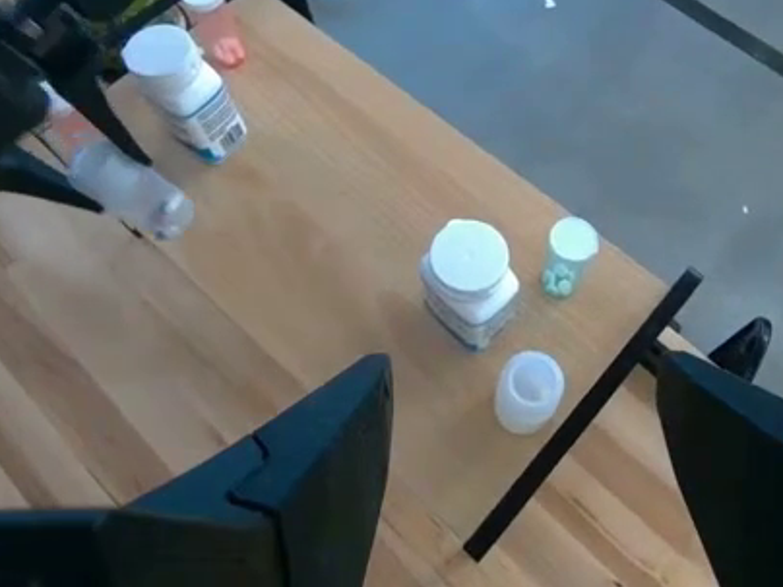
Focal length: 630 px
Query: If this picture were rotated 90 degrees clockwise, which of the white jar or the white labelled bottle @ 188,84 would be further left?
Result: the white jar
Query: Which side of the photo, top or bottom, should a crop start from so that the white labelled bottle @ 188,84 disappears before the white jar?
Result: top
Query: Which side edge of the image is the white jar not nearer to than the white labelled bottle @ 188,84, left or right?
Result: left
